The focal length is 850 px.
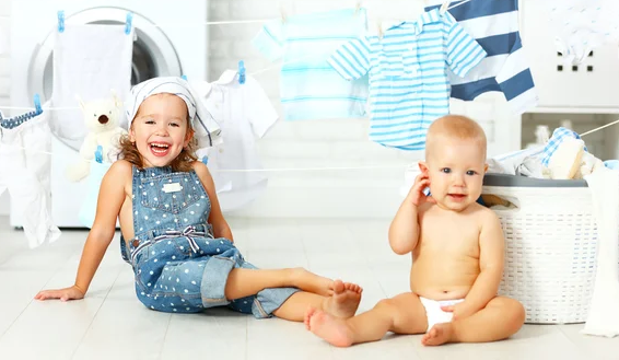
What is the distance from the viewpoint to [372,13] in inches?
147

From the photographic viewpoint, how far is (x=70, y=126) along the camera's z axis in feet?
9.68

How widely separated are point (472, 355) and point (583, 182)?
1.64 feet

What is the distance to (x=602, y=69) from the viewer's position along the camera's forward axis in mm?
3450

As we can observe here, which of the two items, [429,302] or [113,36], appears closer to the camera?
[429,302]

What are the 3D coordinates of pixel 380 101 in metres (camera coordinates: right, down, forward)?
(0.21, -0.23, 2.52)

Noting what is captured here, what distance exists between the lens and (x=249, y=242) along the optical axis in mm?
3087

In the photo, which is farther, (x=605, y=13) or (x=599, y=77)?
(x=599, y=77)

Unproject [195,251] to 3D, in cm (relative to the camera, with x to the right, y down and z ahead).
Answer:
(-27, 17, 199)

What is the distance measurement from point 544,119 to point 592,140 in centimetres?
23

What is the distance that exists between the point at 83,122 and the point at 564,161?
170 centimetres

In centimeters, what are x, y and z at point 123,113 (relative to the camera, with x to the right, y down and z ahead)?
(-63, -22, 286)

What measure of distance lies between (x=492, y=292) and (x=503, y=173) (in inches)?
14.1

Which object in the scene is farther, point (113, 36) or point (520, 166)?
point (113, 36)

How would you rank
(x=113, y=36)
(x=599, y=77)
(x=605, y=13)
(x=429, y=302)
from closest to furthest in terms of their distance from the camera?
(x=429, y=302) → (x=605, y=13) → (x=113, y=36) → (x=599, y=77)

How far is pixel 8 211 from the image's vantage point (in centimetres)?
370

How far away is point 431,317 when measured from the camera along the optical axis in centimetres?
181

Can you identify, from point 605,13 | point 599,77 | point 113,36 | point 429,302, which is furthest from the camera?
point 599,77

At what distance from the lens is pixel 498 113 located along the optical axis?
376cm

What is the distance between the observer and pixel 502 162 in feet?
6.86

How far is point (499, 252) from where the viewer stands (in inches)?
71.4

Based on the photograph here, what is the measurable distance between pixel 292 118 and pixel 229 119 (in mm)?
392

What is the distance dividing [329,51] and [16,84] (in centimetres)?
130
